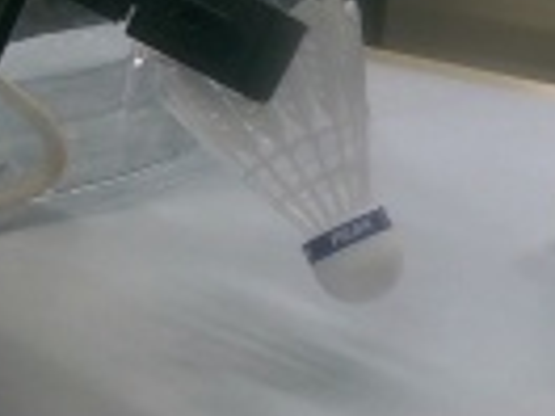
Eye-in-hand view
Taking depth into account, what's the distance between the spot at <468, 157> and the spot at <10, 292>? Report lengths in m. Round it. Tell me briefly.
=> The vector from the spot at <468, 157> to the spot at <10, 292> has a length of 0.22m.
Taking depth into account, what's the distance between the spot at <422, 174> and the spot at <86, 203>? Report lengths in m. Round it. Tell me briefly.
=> The vector from the spot at <422, 174> to the spot at <86, 203> has a length of 0.15m.
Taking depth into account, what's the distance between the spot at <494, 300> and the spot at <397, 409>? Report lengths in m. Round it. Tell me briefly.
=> The vector from the spot at <494, 300> to the spot at <397, 409> has a length of 0.07m.
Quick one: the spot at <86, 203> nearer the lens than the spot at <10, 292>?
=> no
